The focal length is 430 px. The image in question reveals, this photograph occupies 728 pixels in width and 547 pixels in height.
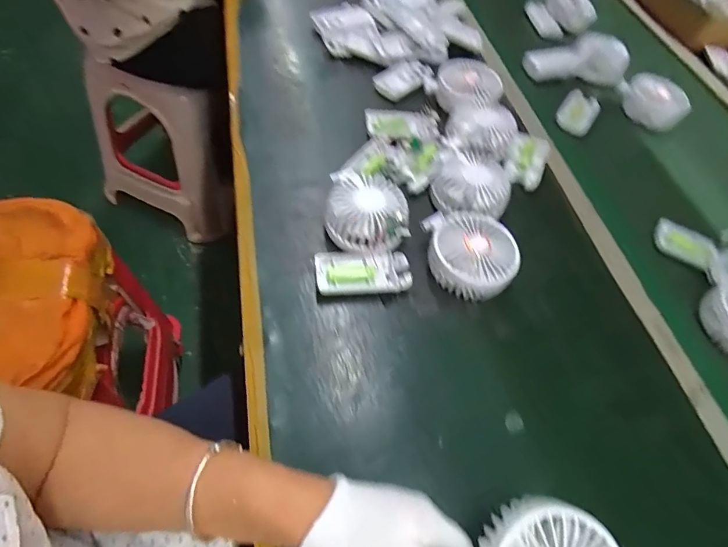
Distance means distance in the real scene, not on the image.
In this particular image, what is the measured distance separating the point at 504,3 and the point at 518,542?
1398 mm

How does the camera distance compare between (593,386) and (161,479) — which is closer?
(161,479)

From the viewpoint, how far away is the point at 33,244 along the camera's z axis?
571 millimetres

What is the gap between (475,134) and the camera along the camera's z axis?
54.1 cm

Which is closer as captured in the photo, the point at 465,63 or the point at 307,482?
the point at 307,482

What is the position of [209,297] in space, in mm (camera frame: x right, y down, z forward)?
(-441, 69, 1227)

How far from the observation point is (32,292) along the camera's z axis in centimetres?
54.0

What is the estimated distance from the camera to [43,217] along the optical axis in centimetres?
58.9

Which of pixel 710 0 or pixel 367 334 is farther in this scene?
pixel 710 0

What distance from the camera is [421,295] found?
17.60 inches

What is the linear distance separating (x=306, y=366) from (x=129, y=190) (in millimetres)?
1060

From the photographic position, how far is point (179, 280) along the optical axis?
4.188 feet

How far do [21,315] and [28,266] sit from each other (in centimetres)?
7.3

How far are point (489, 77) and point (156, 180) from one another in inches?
36.27

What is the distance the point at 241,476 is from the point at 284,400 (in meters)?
0.093

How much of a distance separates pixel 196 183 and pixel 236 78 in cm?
60.8

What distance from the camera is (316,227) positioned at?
1.580 feet

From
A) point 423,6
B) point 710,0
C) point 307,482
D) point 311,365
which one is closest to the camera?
point 307,482

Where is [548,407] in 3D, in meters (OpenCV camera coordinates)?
(0.176, 0.128, 0.411)

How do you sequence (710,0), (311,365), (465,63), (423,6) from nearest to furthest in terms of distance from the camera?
(311,365), (465,63), (423,6), (710,0)

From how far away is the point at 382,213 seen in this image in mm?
444

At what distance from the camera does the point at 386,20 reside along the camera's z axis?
0.688 m

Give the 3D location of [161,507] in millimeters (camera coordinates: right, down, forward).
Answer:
(-143, 165, 305)
